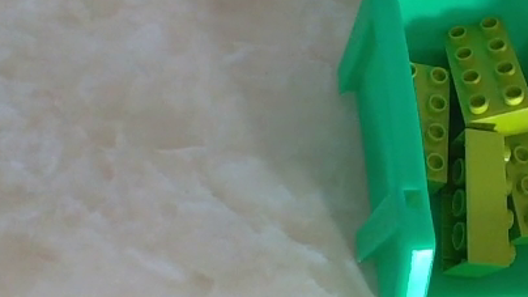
After the wrist spins the camera 180 degrees about its viewing axis, where does the lime brick @ (490,85) appear, right or left?
Answer: left
The lime brick @ (490,85) would linger in the frame longest under a pan in which direction, left or right?
Answer: right
If you pan a magnifier upward starting at the photo's bottom edge, which of the yellow-green brick @ (476,219) or the lime brick @ (490,85) does it pass over first?
Answer: the yellow-green brick
If this photo were placed immediately to the left of another photo, would the yellow-green brick @ (476,219) be closer to the join than to this photo's outer edge?
Answer: yes
